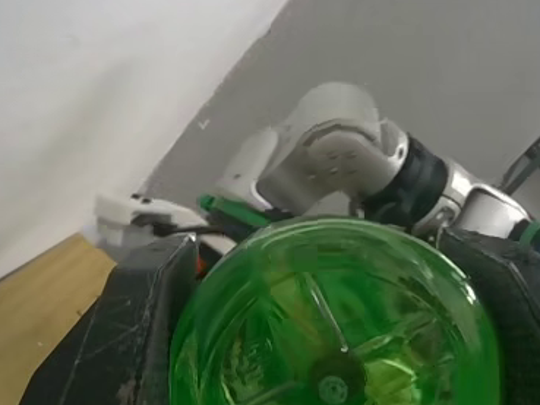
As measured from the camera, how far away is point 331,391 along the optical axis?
0.078m

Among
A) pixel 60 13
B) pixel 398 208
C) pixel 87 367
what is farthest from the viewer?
pixel 398 208

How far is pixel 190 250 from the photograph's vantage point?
3.71 inches

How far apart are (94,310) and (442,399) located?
46mm

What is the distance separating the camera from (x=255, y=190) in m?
0.303

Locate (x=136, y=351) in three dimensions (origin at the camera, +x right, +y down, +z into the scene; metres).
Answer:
(-0.015, 0.017, 0.066)

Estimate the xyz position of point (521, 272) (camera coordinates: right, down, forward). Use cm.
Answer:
(3.3, 0.9, 7.6)

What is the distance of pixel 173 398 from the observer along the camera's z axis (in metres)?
0.077

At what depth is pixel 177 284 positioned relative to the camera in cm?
8.6

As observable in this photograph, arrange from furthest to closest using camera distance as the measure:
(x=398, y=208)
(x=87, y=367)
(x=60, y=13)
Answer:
(x=398, y=208)
(x=60, y=13)
(x=87, y=367)

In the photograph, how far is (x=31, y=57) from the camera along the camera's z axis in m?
0.245

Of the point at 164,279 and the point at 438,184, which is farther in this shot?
the point at 438,184

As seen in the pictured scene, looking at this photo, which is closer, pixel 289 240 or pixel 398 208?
pixel 289 240

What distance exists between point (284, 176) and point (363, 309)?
22.8 centimetres

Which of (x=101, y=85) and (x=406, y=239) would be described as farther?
(x=101, y=85)

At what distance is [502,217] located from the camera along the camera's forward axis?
361mm

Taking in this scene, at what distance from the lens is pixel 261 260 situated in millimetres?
79

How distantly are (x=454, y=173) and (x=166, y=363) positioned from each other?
0.309 m

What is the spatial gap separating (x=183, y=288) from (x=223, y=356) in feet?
0.047

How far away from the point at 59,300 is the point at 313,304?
500 mm

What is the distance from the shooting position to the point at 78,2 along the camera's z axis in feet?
0.812

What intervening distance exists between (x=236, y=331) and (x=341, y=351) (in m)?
0.015

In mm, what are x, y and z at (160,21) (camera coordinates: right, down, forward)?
(-67, -110, 350)
